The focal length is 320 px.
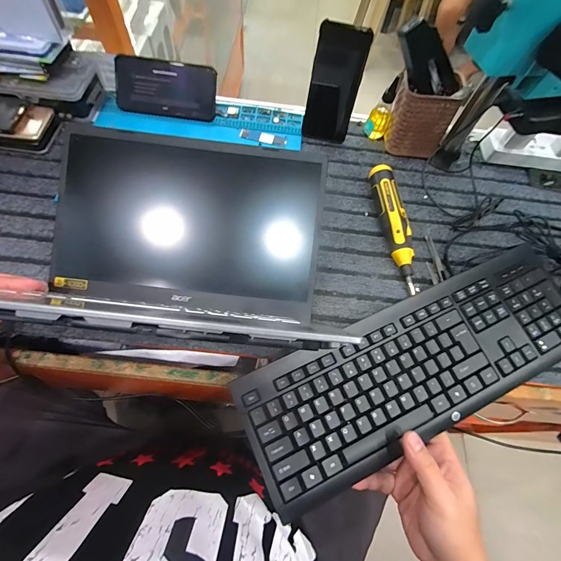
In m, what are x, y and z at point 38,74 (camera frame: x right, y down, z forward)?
(-0.361, -0.307, 0.472)

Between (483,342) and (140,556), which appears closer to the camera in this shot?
(140,556)

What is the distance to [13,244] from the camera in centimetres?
43.1

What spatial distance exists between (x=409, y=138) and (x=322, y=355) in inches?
14.98

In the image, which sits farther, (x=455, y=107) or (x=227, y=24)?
(x=227, y=24)

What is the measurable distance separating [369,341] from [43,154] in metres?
0.551

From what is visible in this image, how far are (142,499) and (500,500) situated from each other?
1.510m

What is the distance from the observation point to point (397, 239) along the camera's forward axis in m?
0.440

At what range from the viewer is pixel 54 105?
0.501 metres

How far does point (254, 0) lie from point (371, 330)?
102.73 inches

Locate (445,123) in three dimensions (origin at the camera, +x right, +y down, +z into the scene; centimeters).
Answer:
(25.2, -24.0, 48.4)

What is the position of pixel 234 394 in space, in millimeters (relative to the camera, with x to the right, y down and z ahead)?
(-49, 124, 344)

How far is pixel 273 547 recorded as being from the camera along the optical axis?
1.033ft

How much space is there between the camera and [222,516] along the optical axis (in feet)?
1.069

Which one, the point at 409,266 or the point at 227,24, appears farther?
the point at 227,24

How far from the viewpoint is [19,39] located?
46.4cm

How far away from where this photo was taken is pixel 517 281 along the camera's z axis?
41.6 centimetres

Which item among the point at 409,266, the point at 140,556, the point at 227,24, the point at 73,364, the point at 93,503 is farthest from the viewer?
the point at 227,24

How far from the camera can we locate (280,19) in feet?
6.868

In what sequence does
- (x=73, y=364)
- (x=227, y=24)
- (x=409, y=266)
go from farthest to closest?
1. (x=227, y=24)
2. (x=409, y=266)
3. (x=73, y=364)

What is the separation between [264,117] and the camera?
0.550m

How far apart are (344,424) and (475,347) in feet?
0.607

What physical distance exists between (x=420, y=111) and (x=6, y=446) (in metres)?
0.789
